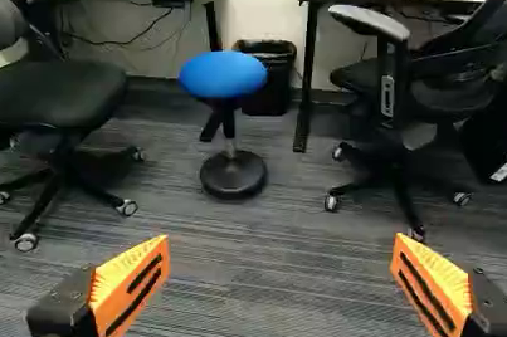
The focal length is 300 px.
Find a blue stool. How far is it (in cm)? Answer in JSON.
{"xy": [218, 77], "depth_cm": 101.8}
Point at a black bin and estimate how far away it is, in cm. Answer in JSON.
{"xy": [271, 99], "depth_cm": 188.6}
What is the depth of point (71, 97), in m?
1.004
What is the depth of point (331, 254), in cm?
116.5
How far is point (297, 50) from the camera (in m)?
1.899
